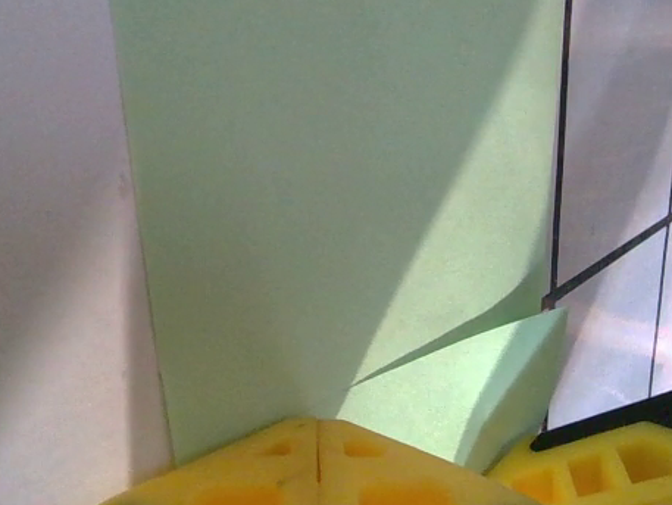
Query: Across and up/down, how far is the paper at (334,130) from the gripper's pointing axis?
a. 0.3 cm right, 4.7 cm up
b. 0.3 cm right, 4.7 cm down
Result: a
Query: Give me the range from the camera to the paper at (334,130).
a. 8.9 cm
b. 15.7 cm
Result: a
